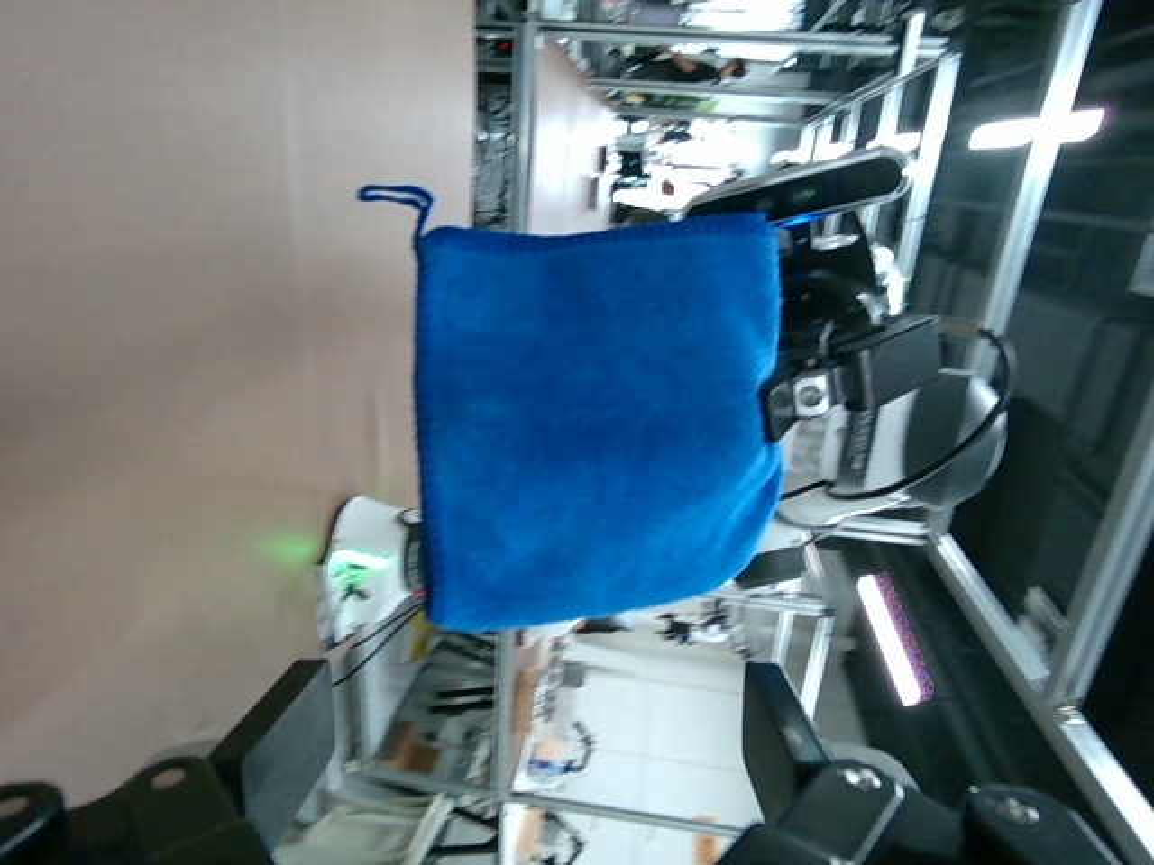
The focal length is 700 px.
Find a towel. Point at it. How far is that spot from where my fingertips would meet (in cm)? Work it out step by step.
Where the fingertips would meet: pixel (538, 704), depth ≈ 16.4 cm
Towel: pixel (603, 469), depth ≈ 23.5 cm
Ahead = object depth - fingertip depth = 23.5 - 16.4 = 7.1 cm
Right of the fingertips ≈ 1.7 cm
Down from the fingertips ≈ -5.2 cm
Distance = √(ahead² + right² + down²) = √(7.1² + 1.7² + (-5.2)²) = 9.0 cm
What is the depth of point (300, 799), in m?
0.136
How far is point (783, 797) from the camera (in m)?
0.120
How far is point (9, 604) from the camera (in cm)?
52.1
